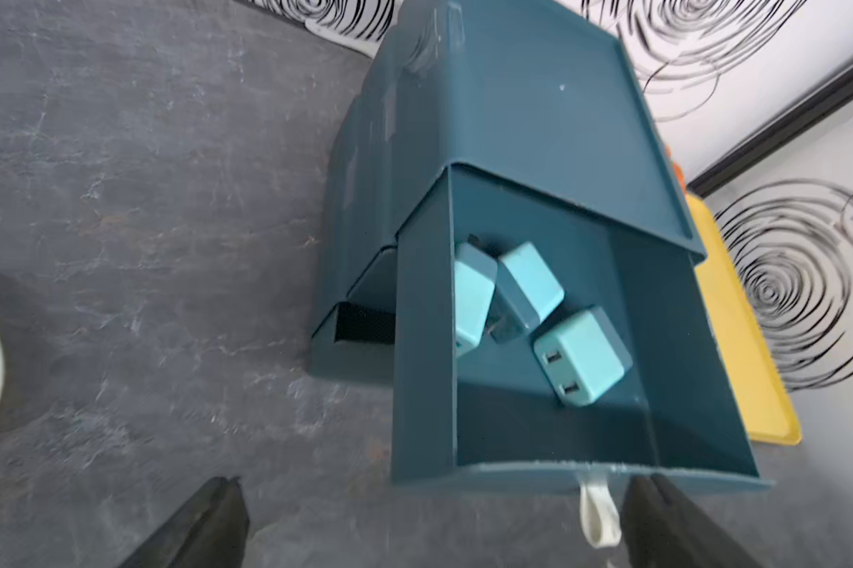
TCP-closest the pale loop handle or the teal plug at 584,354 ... The pale loop handle.
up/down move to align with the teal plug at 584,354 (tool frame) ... 95 mm down.
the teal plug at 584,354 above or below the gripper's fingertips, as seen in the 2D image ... Above.
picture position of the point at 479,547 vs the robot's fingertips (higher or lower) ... Lower.
